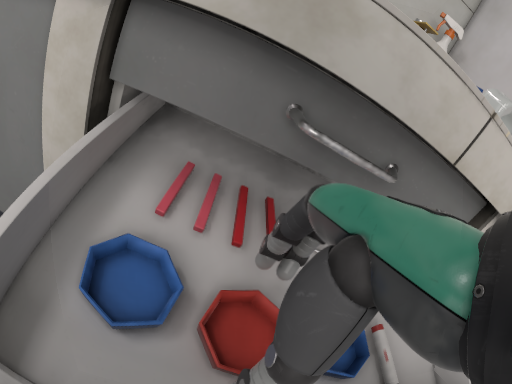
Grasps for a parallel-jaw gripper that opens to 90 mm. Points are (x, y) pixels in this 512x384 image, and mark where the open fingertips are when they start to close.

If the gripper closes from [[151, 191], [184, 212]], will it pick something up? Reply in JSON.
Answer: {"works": true}

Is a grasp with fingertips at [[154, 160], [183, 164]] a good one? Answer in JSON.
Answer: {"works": false, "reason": "finger_hits_object"}

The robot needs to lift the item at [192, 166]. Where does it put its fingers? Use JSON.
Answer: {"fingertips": [[163, 182], [188, 194]]}

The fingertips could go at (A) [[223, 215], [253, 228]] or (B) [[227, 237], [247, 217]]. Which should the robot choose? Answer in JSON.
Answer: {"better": "A", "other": "slips"}

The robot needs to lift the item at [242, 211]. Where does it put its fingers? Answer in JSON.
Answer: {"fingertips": [[227, 209], [251, 219]]}

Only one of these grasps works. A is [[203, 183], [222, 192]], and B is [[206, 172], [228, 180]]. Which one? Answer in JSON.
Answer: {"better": "A", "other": "off_balance"}

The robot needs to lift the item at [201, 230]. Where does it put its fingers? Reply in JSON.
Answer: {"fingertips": [[195, 196], [220, 207]]}

